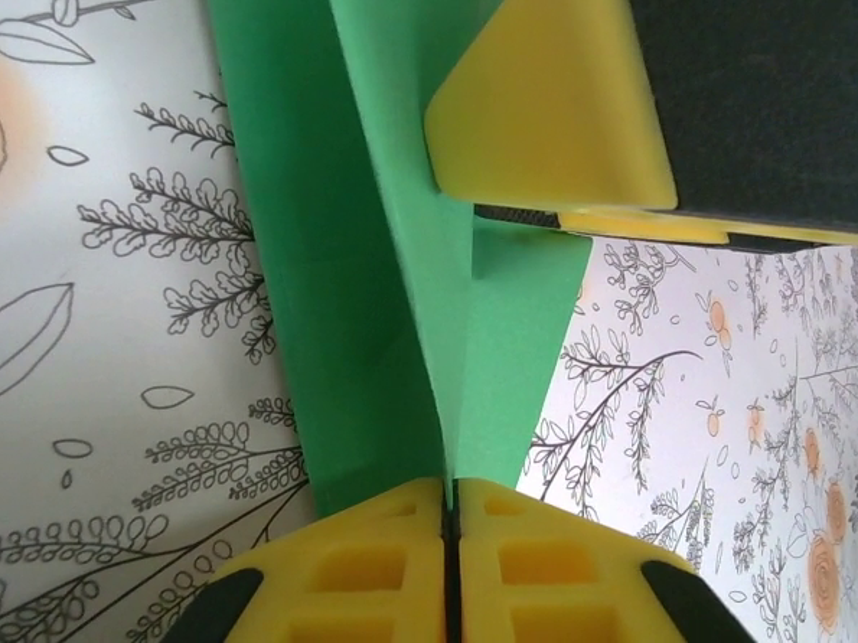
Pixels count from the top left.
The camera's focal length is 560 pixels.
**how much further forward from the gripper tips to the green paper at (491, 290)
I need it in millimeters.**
About 47 mm.

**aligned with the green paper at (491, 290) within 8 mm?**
No.

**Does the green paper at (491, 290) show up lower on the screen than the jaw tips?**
No.

